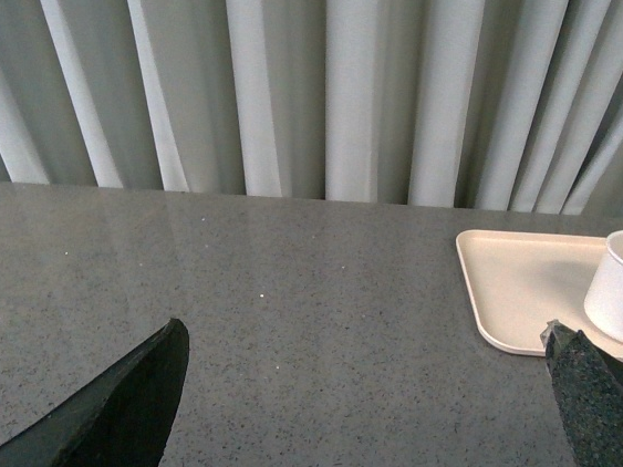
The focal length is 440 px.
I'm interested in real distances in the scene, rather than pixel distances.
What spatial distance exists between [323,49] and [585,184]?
42.1cm

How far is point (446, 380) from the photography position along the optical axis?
383 millimetres

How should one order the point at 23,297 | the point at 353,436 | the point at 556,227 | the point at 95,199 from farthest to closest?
the point at 95,199 > the point at 556,227 > the point at 23,297 > the point at 353,436

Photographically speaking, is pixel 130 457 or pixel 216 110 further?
pixel 216 110

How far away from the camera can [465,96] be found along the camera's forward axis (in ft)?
1.920

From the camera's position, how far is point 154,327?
449 millimetres

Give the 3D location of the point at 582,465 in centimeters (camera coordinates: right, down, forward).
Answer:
(5.3, 4.5, 8.3)

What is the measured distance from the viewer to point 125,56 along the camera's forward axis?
636 mm

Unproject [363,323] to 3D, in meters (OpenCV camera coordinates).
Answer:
(0.053, 0.092, 0.449)

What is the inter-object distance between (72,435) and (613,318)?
0.460 meters

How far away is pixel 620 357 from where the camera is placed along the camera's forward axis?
1.305 ft

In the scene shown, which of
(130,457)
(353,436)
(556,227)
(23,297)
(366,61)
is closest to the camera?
(130,457)

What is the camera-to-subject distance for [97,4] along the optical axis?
1.956ft

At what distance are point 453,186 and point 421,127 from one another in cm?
10.8

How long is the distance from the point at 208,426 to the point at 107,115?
51.3 centimetres

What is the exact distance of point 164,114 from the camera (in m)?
0.634

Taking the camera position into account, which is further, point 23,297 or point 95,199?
point 95,199

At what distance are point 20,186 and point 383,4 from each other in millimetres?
657

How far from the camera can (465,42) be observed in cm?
54.2

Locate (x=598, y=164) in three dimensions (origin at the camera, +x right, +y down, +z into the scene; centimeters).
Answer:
(40.2, -9.7, 60.5)

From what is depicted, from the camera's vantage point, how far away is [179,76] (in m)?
0.616

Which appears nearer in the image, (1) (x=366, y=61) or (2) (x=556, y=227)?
(1) (x=366, y=61)

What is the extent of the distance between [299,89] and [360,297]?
0.322m
